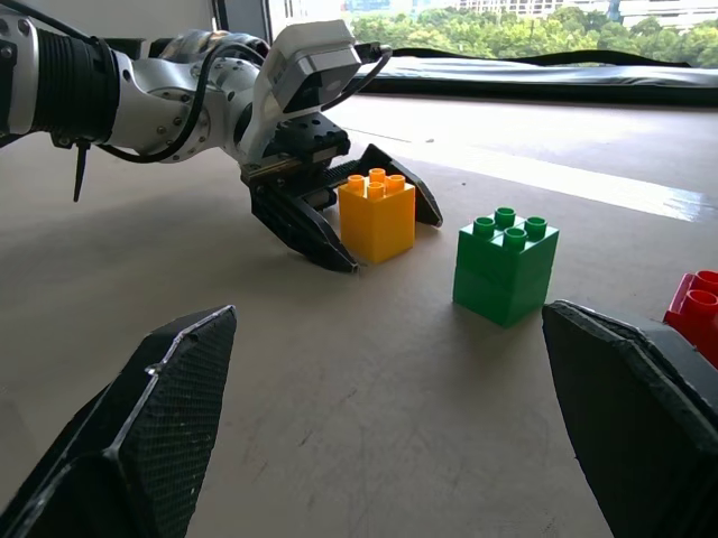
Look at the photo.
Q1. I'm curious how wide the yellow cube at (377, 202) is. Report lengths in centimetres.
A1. 4.4

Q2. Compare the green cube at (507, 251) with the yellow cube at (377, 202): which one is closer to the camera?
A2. green cube

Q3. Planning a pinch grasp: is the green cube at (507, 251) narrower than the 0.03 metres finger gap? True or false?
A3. false

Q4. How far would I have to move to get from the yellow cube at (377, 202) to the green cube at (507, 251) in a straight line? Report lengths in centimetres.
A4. 8.1

